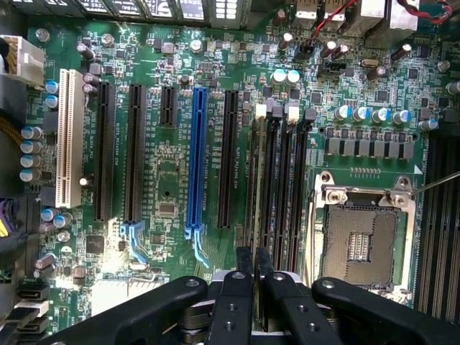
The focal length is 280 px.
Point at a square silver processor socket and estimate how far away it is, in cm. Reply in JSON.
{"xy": [359, 244], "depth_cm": 19.7}
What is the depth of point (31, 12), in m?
0.18
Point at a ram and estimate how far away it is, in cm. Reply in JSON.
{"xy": [254, 187], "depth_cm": 19.1}
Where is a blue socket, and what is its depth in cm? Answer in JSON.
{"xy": [195, 157], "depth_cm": 18.6}
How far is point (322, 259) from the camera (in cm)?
19.6
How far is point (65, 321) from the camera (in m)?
0.19
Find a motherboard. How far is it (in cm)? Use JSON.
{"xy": [166, 187], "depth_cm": 19.1}
